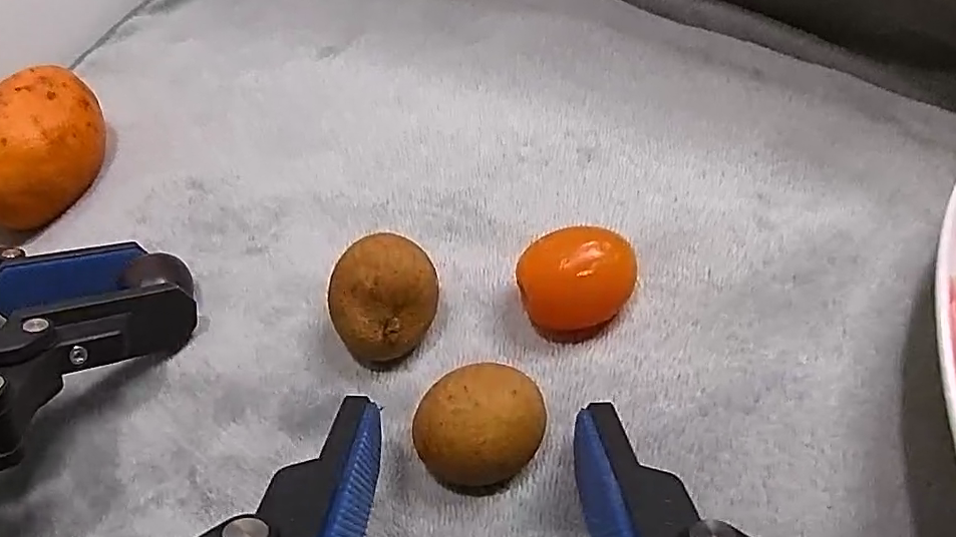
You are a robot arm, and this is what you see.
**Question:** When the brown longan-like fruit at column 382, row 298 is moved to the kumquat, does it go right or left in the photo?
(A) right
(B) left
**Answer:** (A) right

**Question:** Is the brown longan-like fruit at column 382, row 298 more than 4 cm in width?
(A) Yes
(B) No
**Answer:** (B) No

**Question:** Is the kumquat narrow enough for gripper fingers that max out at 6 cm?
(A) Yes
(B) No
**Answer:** (A) Yes

